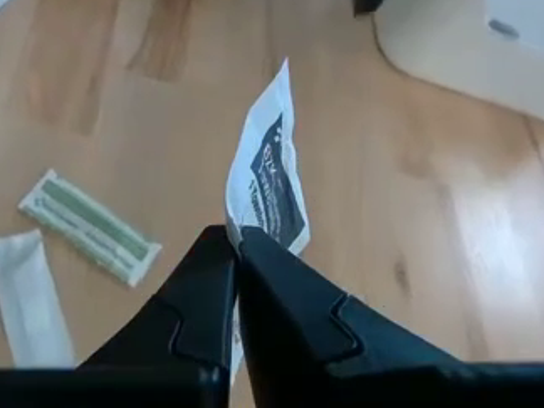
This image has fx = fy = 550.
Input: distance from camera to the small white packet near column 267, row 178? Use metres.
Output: Looks like 0.126 m.
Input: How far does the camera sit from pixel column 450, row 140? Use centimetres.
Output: Depth: 37.9 cm.
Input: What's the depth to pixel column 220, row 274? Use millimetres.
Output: Pixel column 220, row 274 sits about 83 mm away.
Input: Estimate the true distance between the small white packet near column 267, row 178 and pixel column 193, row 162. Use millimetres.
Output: Just about 153 mm.
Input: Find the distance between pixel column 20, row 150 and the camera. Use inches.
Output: Looks like 9.1 in.
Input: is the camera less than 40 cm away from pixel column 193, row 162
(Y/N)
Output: Y
